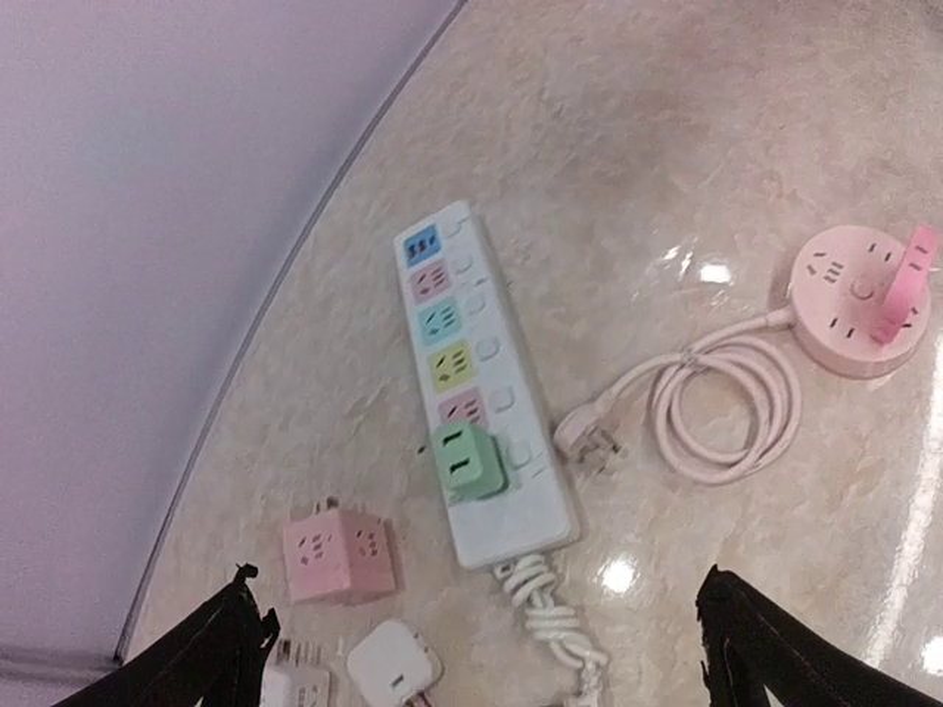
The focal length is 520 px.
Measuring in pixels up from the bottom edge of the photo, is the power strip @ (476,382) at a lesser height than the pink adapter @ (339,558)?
no
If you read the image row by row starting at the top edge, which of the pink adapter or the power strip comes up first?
the power strip
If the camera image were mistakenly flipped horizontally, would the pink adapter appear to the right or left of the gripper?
right
